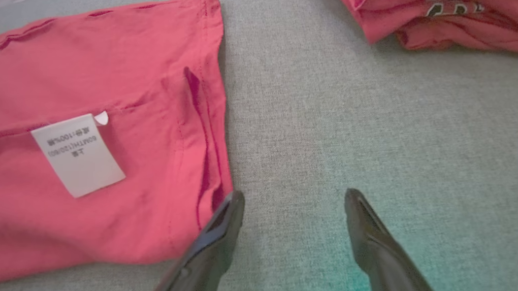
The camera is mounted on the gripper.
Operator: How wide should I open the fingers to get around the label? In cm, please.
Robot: Approx. 2.5 centimeters
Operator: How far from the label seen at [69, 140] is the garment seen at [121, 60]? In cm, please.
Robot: Approx. 9.3 centimeters
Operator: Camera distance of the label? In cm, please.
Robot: Approx. 10.8 centimeters
